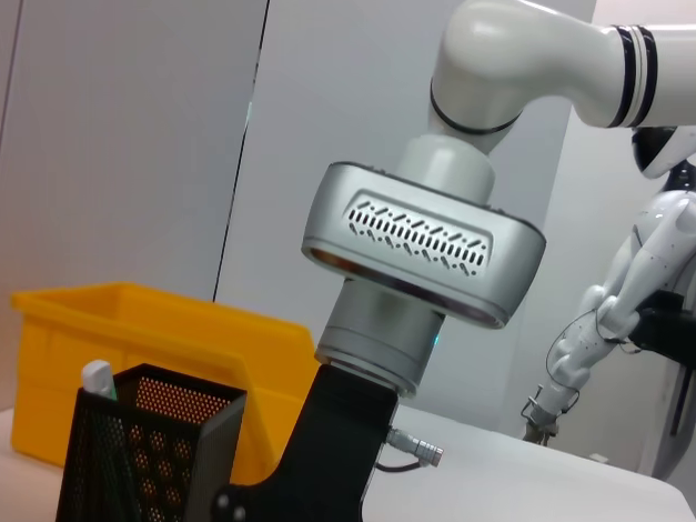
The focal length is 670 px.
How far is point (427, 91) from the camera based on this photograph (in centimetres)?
84.8

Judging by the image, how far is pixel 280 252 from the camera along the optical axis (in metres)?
0.90

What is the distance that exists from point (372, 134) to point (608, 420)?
2.02 m

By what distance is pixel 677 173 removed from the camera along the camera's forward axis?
1953 millimetres

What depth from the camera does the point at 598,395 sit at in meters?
2.51

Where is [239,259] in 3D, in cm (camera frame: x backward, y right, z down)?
(-91.0, -14.7, -0.2)

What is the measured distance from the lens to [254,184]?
90.1 centimetres

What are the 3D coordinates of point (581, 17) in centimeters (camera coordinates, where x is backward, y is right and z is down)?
(-82.3, 27.9, -29.3)

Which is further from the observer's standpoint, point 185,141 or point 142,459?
point 185,141

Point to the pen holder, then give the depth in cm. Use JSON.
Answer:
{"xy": [144, 454], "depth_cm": 35.4}

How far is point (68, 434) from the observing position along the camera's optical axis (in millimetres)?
494

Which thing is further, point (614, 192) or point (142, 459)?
point (614, 192)

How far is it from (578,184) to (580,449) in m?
0.98

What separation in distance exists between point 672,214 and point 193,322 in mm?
1592

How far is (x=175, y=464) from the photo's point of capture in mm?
351

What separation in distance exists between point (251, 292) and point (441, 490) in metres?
0.41

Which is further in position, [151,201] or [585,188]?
[585,188]

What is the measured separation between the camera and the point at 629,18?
242.0 cm
